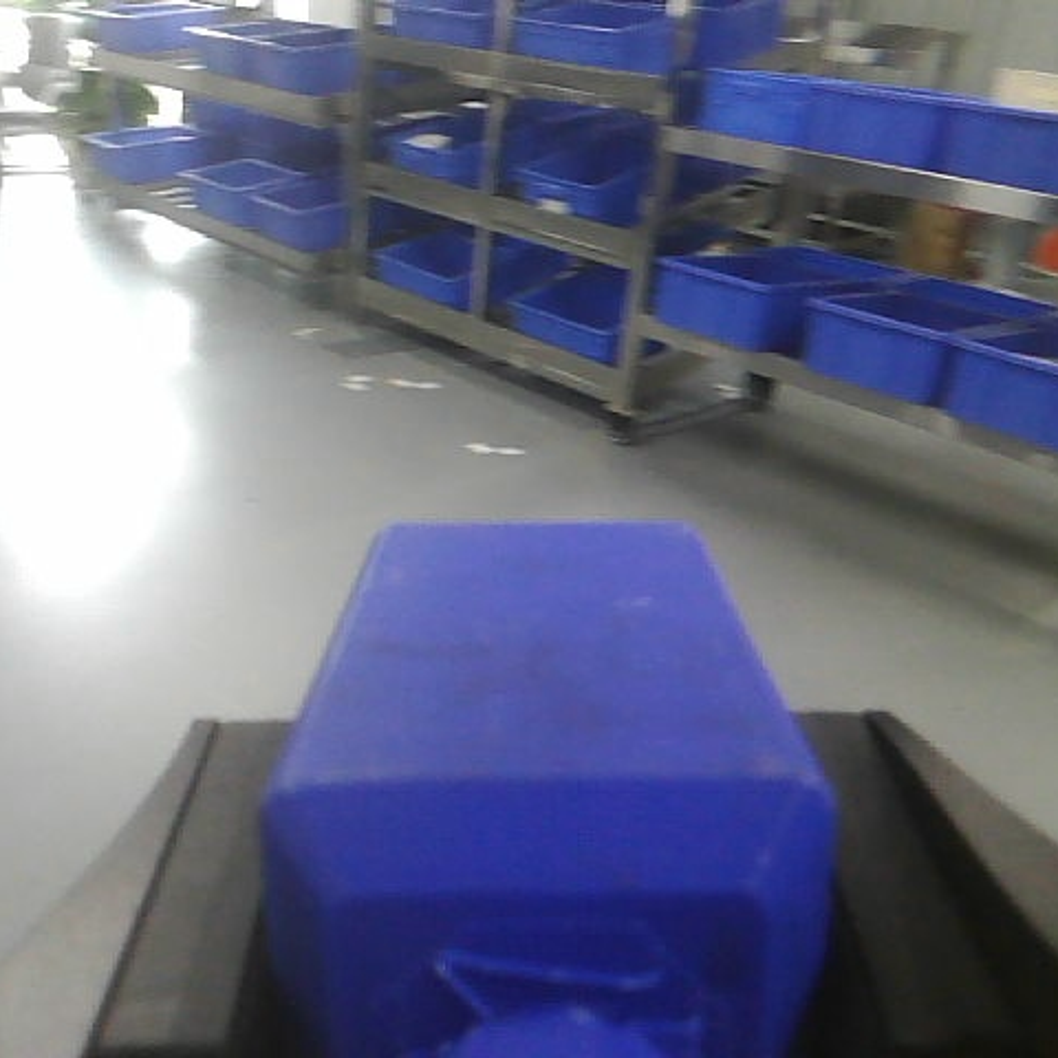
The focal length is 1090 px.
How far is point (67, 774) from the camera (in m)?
1.583
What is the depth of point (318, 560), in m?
2.241
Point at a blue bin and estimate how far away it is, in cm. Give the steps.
Position in the image: (549, 805)
Endpoints: (267, 790), (829, 790)
Span in pixels = 829 - 267 = 562 px
Real span ≈ 4.1 cm
Depth = focal length × real span / span in pixels = 1090 × 4.1 / 562 = 8.0 cm
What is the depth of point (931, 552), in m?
2.557
